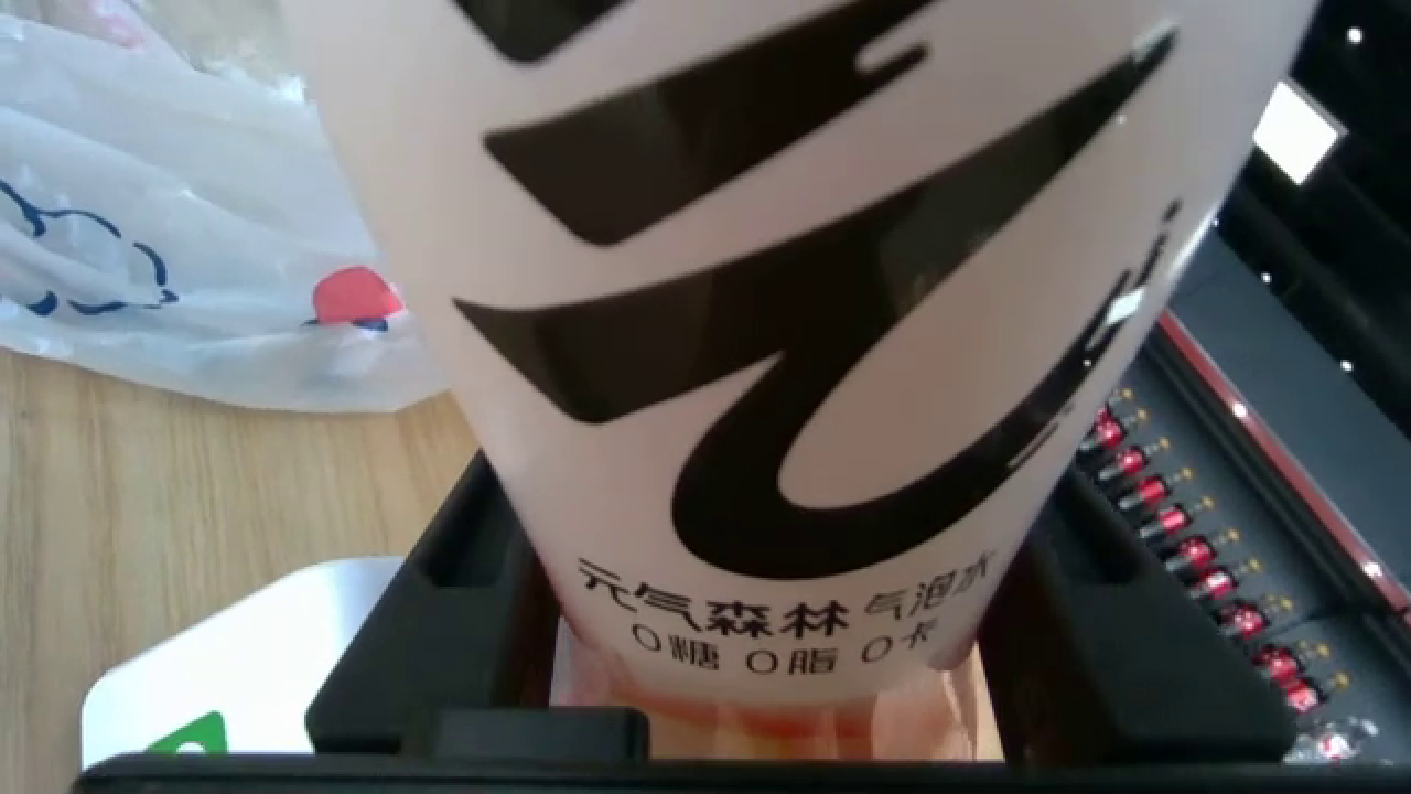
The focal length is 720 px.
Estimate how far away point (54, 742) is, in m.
0.117
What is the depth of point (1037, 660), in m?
0.079
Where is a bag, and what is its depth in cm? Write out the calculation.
Pixel: (192, 283)
Endpoints: (173, 388), (251, 87)
Apparent span = sqrt((251 - 173)^2 + (388 - 87)^2) = 311 px
Actual span: about 7.8 cm
Depth = focal length * actual span / apparent span = 720 * 7.8 / 311 = 18.1 cm
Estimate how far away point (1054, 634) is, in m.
0.075
